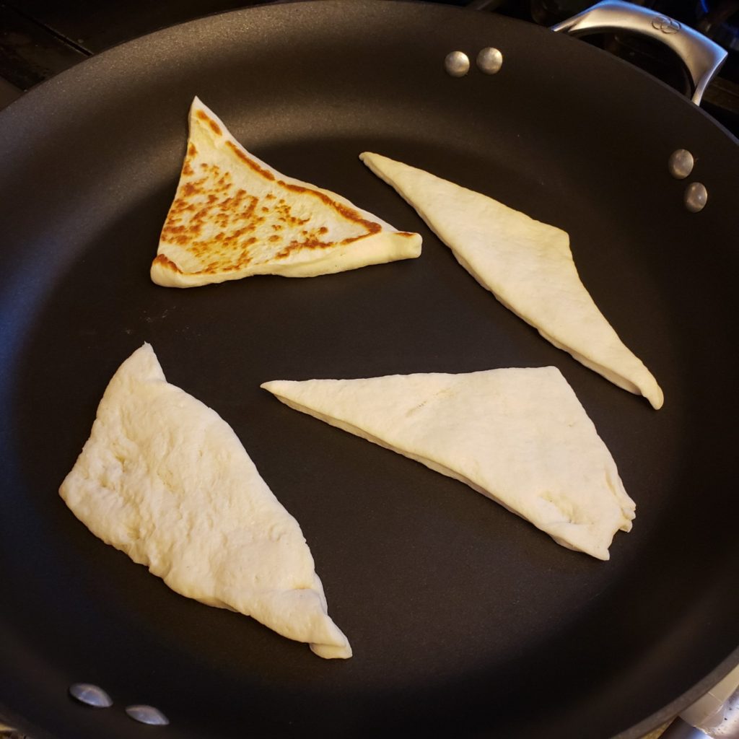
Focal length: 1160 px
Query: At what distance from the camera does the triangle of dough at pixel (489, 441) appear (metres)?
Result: 0.479
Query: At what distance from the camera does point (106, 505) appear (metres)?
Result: 0.466
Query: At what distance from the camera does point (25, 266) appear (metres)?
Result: 0.537
